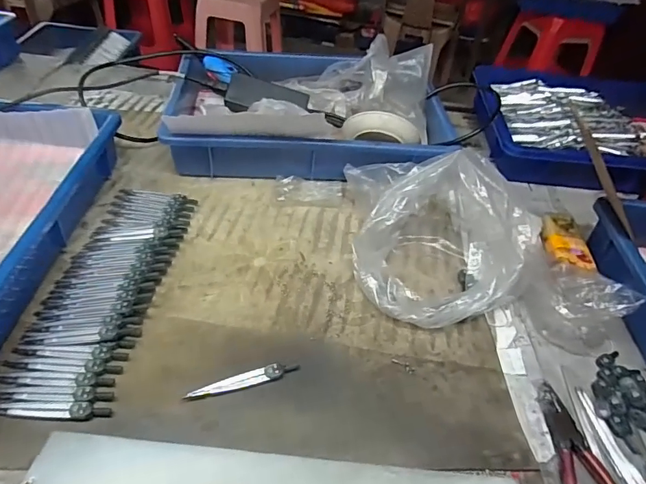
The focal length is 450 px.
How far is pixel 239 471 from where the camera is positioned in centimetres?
37.7

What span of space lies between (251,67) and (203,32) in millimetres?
1162

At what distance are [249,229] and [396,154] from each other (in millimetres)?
231

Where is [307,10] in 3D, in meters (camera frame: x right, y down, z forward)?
(-0.085, -1.265, 2.398)

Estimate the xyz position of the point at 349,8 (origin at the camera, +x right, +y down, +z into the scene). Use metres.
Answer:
(0.138, -1.238, 2.332)

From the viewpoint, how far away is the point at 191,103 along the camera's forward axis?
2.461ft

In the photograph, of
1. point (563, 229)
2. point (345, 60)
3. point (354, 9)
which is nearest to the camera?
point (563, 229)

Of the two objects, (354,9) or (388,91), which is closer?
(388,91)

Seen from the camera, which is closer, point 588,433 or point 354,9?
point 588,433

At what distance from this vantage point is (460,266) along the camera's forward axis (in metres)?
0.58

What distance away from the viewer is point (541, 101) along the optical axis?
794mm

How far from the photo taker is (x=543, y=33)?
1.81 metres

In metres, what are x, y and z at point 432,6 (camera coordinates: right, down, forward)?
(0.447, -0.960, 1.801)

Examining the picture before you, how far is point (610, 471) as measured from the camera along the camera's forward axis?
1.354 feet

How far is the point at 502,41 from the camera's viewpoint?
2.05m

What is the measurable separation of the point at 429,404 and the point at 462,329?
111mm

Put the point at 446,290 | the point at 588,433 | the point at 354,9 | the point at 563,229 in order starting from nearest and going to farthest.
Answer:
the point at 588,433, the point at 446,290, the point at 563,229, the point at 354,9

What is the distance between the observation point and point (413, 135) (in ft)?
2.08

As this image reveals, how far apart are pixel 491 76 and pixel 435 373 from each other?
23.67 inches

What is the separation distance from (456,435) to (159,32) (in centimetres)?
194.5

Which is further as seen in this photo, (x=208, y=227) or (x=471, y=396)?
(x=208, y=227)

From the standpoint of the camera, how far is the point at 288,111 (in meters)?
0.64

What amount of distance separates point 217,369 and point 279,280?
0.13 meters
